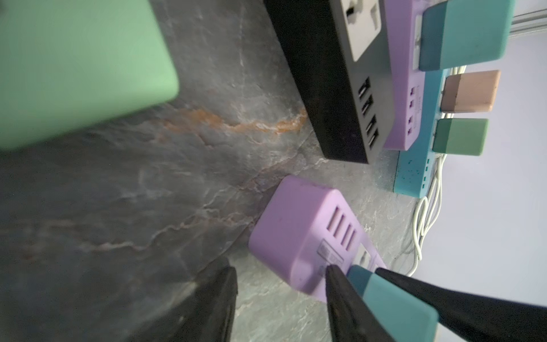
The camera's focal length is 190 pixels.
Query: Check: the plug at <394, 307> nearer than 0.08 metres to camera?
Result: no
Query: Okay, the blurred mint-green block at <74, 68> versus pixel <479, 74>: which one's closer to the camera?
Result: the blurred mint-green block at <74, 68>
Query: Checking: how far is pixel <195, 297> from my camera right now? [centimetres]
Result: 8.7 centimetres
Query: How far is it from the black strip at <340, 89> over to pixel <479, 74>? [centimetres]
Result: 24.5 centimetres
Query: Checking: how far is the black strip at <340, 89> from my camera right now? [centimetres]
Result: 9.5 centimetres
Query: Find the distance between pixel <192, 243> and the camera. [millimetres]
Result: 82 millimetres
